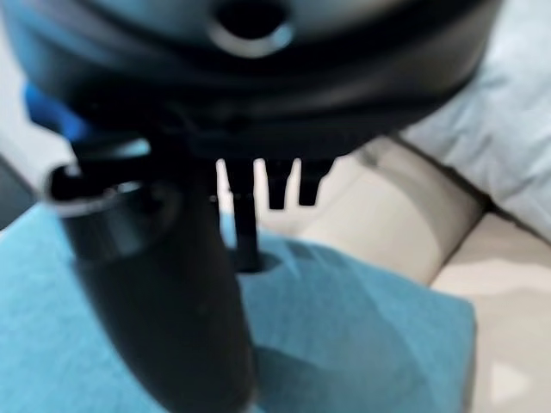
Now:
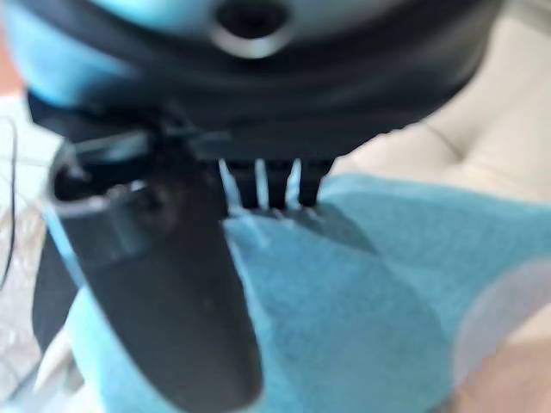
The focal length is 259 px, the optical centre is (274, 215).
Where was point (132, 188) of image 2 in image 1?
moved
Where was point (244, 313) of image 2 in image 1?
on the gripper
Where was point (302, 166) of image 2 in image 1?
on the gripper
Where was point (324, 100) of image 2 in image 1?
on the gripper
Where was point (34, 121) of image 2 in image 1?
on the gripper
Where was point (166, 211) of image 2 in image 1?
on the gripper
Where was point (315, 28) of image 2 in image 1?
on the gripper
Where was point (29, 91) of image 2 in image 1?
on the gripper
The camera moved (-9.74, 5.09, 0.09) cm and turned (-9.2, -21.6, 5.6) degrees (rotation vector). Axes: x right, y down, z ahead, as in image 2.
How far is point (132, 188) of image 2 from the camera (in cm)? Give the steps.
Match in image 1: it moved, so can't triangulate
Estimated depth ≈ 5.8 cm
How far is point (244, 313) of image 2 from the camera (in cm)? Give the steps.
Match in image 1: it moves with the camera, so can't triangulate
Estimated depth ≈ 8.2 cm
